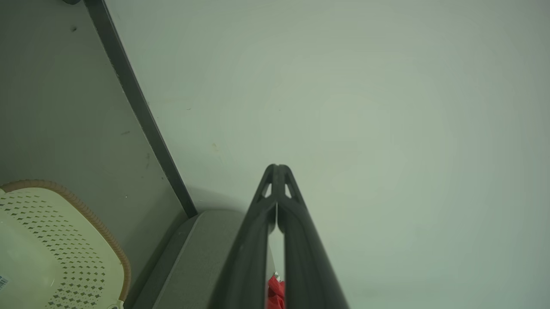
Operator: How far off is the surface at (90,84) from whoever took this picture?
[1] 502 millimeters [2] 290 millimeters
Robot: [1] 502 millimeters
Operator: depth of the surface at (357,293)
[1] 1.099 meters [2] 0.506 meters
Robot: [1] 1.099 meters
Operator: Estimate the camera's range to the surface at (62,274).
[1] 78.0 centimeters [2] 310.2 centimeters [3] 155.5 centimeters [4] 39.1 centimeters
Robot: [4] 39.1 centimeters
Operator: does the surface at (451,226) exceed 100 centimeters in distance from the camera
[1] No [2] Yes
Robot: [1] No
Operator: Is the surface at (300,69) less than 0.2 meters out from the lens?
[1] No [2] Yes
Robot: [1] No
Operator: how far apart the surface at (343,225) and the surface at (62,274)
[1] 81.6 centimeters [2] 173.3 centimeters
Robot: [1] 81.6 centimeters
